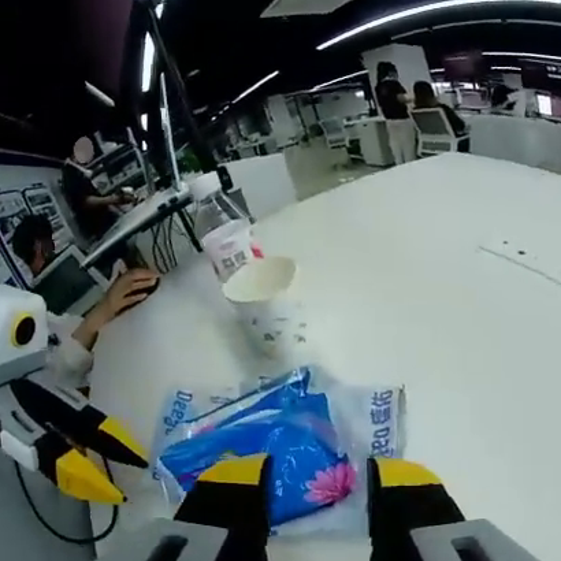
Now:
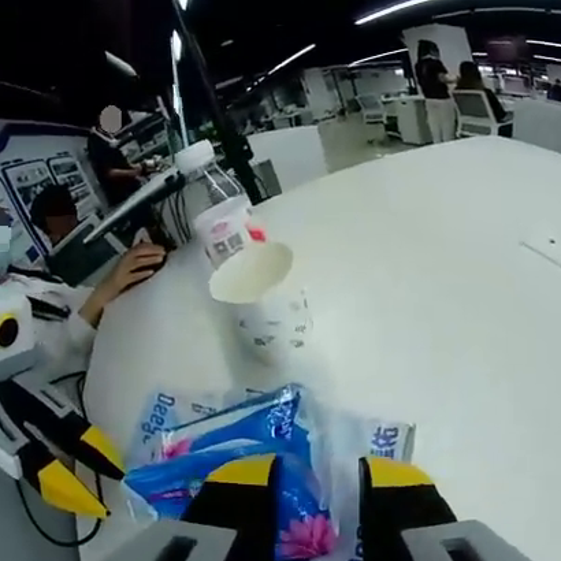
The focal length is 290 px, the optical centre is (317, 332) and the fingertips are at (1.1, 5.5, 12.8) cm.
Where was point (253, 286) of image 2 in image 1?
[266, 289]
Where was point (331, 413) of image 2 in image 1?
[336, 388]
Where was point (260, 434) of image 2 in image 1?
[280, 405]
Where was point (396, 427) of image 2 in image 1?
[389, 390]
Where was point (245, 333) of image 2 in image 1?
[255, 330]
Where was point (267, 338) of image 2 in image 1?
[275, 333]
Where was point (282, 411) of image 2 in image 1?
[295, 387]
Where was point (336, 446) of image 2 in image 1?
[344, 411]
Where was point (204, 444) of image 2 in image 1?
[228, 424]
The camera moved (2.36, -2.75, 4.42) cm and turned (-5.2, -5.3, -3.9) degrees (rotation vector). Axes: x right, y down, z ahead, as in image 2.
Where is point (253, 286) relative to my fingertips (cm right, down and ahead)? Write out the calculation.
Match in image 1: (266, 289)
Lens distortion: small
Corrected for the turn = (266, 289) rotated by (5.2, 5.3, 3.9) degrees = (297, 260)
Disparity in x = 297 - 253 = 44 px
Pixels from centre = 297 - 317 = -20 px
Depth = (focal length * move right - pixels from centre * move ahead) / disparity = (290 * 2.36 - (-20) * 4.42) / 44 = (684.4 - (-88.4)) / 44 = 772.8 / 44 = 17.6 cm
Right of the camera = (x - centre x) * depth / focal length = (253 - 317) * 17.6 / 290 = -3.9 cm
Down from the camera = (y - centre y) * depth / focal length = (286 - 332) * 17.6 / 290 = -2.8 cm
From the fingertips = (right, down, depth) - fingertips = (-3.9, -2.8, 17.6) - (1.1, 5.5, 12.8) = (-5.0, -8.3, 4.8) cm
Is that point where the fingertips would close? no
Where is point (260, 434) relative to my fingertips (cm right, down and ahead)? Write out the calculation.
Match in image 1: (280, 405)
Lens distortion: small
Corrected for the turn = (280, 405) rotated by (5.2, 5.3, 3.9) degrees = (304, 375)
Disparity in y = 375 - 434 = -59 px
Pixels from centre = 375 - 332 = 43 px
Depth = (focal length * move down - pixels from centre * move ahead) / disparity = (290 * (-2.75) - 43 * 4.42) / (-59) = (-797.5 - 190.06) / (-59) = -987.56 / (-59) = 16.7 cm
Right of the camera ~ -3.5 cm
Down from the camera ~ 6.3 cm
From the fingertips = (right, down, depth) - fingertips = (-3.5, 6.3, 16.7) - (1.1, 5.5, 12.8) = (-4.6, 0.8, 3.9) cm
Is that point where the fingertips would close? no
